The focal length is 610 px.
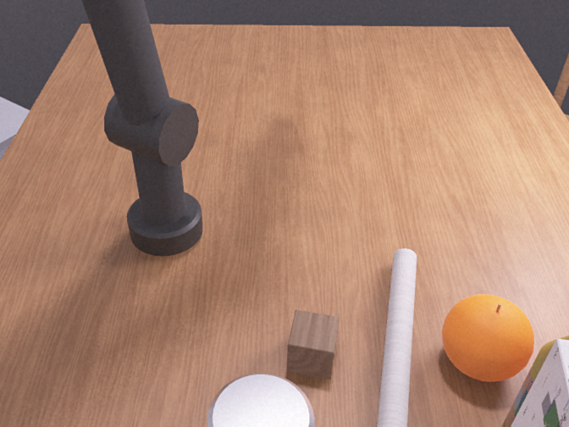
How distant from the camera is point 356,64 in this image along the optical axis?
3.381 feet

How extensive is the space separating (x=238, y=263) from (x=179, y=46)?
0.55 m

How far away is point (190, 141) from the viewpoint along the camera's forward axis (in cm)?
62.0

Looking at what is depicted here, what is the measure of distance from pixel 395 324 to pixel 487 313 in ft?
0.28

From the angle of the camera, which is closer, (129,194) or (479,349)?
(479,349)

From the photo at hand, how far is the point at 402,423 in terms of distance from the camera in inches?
20.17

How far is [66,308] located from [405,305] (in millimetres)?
345

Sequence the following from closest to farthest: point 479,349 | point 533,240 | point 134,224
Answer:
point 479,349 → point 134,224 → point 533,240

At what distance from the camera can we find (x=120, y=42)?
1.667ft

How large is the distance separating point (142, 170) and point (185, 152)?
0.05m

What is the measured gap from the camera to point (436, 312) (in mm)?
633

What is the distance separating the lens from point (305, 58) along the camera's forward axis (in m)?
1.04

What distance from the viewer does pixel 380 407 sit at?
0.53 m

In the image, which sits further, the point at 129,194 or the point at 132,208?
the point at 129,194

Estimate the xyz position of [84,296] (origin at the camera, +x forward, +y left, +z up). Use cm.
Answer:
(63.4, 21.2, -8.7)

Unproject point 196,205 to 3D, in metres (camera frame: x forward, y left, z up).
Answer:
(0.696, 0.102, 0.009)

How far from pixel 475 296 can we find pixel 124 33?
387 mm

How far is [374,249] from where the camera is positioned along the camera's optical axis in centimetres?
69.9

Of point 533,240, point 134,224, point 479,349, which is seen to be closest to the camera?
point 479,349

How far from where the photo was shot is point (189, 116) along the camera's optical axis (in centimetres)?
60.3

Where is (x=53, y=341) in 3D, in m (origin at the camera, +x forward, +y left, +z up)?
(0.589, 0.228, -0.127)

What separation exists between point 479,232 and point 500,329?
0.700 feet

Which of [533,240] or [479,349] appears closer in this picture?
[479,349]
